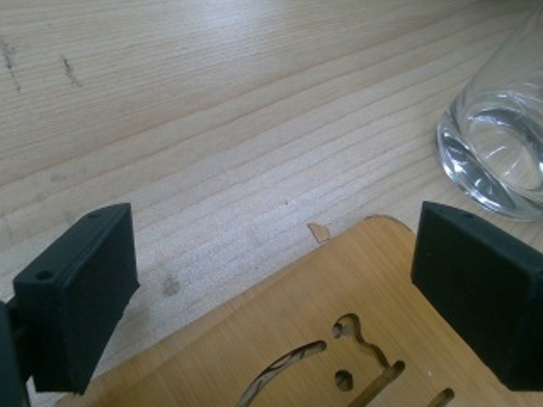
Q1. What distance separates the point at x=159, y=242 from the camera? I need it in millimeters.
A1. 126 mm

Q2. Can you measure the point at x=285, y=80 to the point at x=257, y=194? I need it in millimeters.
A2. 62 mm

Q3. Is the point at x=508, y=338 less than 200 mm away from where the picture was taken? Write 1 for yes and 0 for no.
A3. 1

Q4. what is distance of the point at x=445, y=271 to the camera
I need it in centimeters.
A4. 8.9 cm

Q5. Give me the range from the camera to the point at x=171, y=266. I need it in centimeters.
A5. 12.3 cm

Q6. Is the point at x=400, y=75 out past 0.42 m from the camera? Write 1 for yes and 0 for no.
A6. 0

